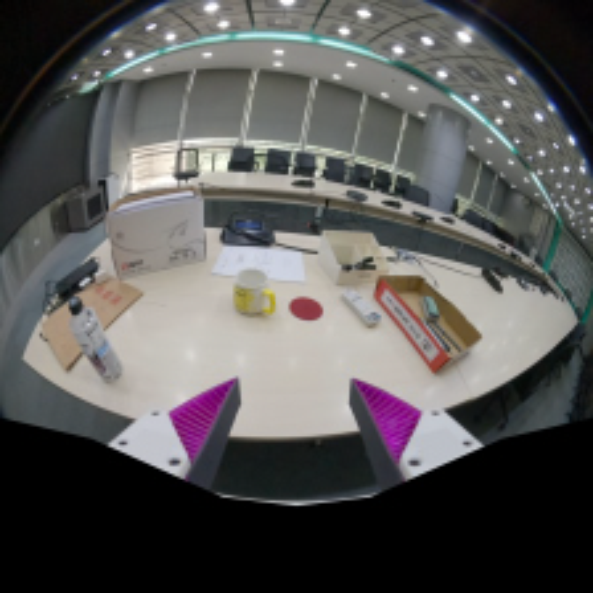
Hey, which is nearer the camera, the large beige table located at (266, 358) or the small white cup located at (364, 311)?
[a] the small white cup
[b] the large beige table
[b] the large beige table
Straight-line distance, the small white cup located at (364, 311) to the large beige table located at (266, 358)?
[a] 30.1 cm
[b] 14.4 cm
[a] 30.1 cm
How far does the camera sit from the small red disc located at (305, 311)?
[a] 95.9 cm
[b] 39.2 cm
[c] 25.1 cm
[d] 61.3 cm
[d] 61.3 cm
What distance separates the yellow cup-like container located at (255, 295) from the camera?
[a] 11.9 cm
[b] 5.6 cm
[c] 53.0 cm
[d] 25.1 cm
[c] 53.0 cm
Relative to the camera, is the spot at pixel (403, 297) farther off than the white box located at (157, 234)?
[a] No
[b] Yes
[b] Yes
Estimate depth: the small carton located at (348, 255).
[a] 8.8 cm
[b] 80.9 cm
[c] 18.4 cm
[d] 38.6 cm
[b] 80.9 cm
Does the spot at pixel (236, 176) sit beyond the 92 cm mark from the camera?
[a] Yes
[b] No
[a] Yes
